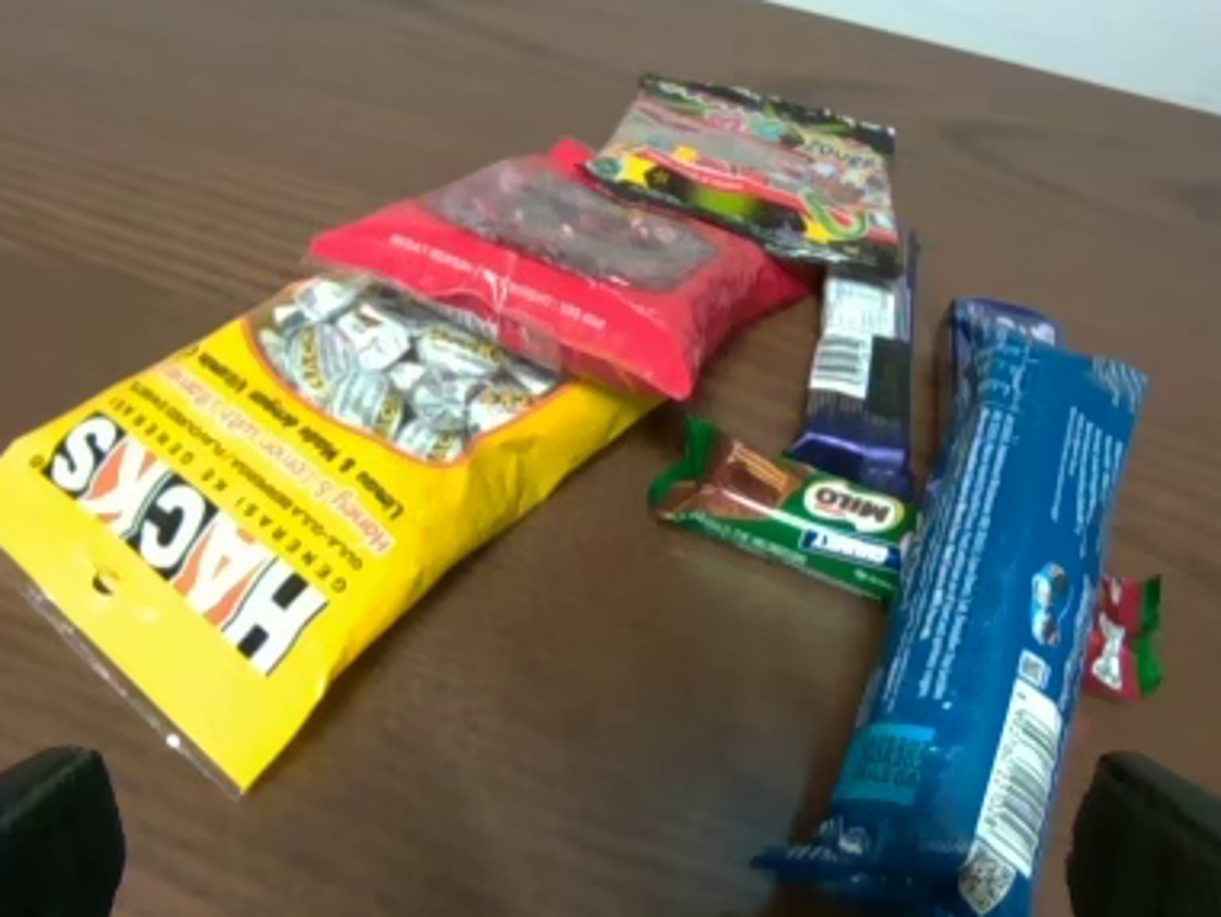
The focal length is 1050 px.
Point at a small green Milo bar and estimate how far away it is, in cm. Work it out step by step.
Position in the image: (825, 527)
Edge pixels: (766, 557), (802, 468)
Size in the image = √((802 − 766)² + (557 − 468)²) = 96 px
True size ≈ 2.7 cm
Distance from the camera = focal length × true size ÷ size in the image = 1050 × 2.7 ÷ 96 = 29.5 cm
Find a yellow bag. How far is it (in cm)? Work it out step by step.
Position in the image: (229, 533)
Edge pixels: (84, 648), (433, 317)
Size in the image = √((433 − 84)² + (648 − 317)²) = 481 px
True size ≈ 11.9 cm
Distance from the camera = focal length × true size ÷ size in the image = 1050 × 11.9 ÷ 481 = 26.0 cm
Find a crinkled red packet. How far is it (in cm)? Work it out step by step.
Position in the image: (1126, 674)
Edge pixels: (1123, 581), (1123, 700)
Size in the image = 700 − 581 = 119 px
True size ≈ 3.3 cm
Distance from the camera = focal length × true size ÷ size in the image = 1050 × 3.3 ÷ 119 = 29.1 cm
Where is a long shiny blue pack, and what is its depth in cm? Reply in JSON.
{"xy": [924, 848], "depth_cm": 20.0}
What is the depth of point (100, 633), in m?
0.237
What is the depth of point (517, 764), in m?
0.241
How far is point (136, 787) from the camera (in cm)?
22.5
